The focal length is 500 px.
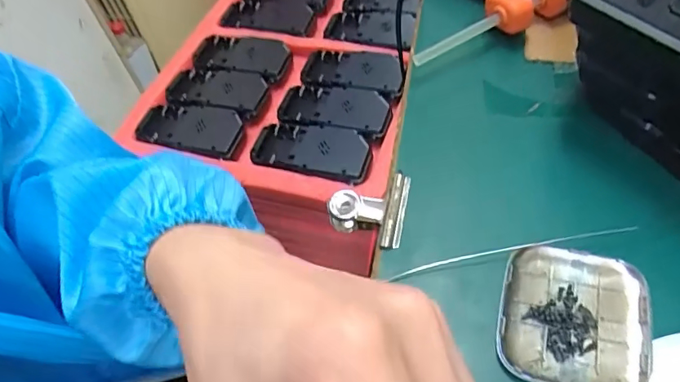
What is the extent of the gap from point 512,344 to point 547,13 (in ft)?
0.86

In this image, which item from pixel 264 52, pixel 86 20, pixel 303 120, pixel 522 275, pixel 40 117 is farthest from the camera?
pixel 86 20

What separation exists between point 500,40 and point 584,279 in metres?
0.19

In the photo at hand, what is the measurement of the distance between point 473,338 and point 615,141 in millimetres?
169

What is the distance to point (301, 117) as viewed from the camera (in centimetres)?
52.1

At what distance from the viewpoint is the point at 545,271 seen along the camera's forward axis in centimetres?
25.5

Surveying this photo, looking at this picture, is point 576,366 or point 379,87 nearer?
point 576,366

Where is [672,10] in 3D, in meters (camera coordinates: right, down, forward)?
(0.163, -0.089, 0.240)

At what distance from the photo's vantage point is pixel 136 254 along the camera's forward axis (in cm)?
21.5

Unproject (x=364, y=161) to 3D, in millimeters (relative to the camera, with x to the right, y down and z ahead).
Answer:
(23, -28, 474)

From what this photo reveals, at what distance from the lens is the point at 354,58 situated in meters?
0.57

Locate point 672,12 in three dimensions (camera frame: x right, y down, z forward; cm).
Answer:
(16.3, -8.7, 24.0)

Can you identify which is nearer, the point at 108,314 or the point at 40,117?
the point at 108,314

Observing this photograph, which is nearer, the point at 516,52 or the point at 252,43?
the point at 516,52

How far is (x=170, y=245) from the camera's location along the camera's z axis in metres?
0.21

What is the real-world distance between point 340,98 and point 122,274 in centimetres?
34.4

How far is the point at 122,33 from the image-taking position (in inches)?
48.29

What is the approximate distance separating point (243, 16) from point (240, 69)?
0.339ft

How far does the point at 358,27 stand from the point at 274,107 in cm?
14.6

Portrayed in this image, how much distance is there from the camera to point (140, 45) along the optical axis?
1227 mm

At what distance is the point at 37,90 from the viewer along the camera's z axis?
0.34m

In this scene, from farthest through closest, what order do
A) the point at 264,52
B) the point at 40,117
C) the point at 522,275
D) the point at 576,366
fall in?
the point at 264,52 → the point at 40,117 → the point at 522,275 → the point at 576,366

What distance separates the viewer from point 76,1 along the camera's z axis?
3.292 feet
